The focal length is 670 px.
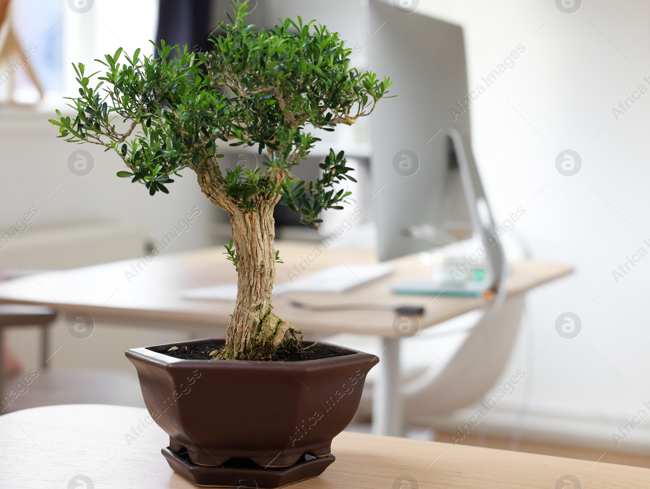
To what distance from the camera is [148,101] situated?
0.69 m

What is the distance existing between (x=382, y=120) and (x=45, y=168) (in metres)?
1.95

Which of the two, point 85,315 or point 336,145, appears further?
point 336,145

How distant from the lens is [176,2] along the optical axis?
365 cm

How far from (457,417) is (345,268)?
4.33 ft

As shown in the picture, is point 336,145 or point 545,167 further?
point 336,145

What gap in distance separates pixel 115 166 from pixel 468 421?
211cm

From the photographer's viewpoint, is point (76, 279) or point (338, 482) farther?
point (76, 279)

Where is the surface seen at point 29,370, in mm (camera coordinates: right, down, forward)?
(-883, 376, 1986)

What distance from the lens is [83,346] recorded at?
3.14 meters

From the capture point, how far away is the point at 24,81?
9.54 ft

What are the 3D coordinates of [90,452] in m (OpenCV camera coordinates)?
(-0.27, 0.24, 0.77)

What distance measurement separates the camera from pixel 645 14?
9.61 ft

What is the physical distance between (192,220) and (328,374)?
339 centimetres

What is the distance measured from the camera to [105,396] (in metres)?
1.71

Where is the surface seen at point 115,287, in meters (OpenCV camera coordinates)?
(-0.60, 0.12, 1.91)

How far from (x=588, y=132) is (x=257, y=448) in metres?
2.84

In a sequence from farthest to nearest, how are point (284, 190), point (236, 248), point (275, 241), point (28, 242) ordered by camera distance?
point (275, 241)
point (28, 242)
point (236, 248)
point (284, 190)

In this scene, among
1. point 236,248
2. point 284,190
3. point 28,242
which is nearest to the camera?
point 284,190

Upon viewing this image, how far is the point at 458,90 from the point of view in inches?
67.7

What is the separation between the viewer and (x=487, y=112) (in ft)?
10.8

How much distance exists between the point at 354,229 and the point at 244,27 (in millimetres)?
3026

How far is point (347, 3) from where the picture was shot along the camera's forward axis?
3.74m
